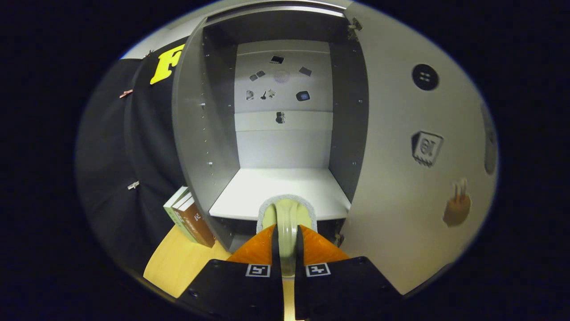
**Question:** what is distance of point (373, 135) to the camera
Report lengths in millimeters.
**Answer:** about 219 millimeters

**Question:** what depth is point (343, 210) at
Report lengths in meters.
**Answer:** about 0.323 meters

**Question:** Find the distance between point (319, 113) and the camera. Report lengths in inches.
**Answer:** about 18.8 inches

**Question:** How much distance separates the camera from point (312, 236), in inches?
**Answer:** about 4.5 inches

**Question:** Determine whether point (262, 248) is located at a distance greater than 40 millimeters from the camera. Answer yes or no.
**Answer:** yes

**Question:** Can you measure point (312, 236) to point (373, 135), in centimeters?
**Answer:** about 21.1 centimeters

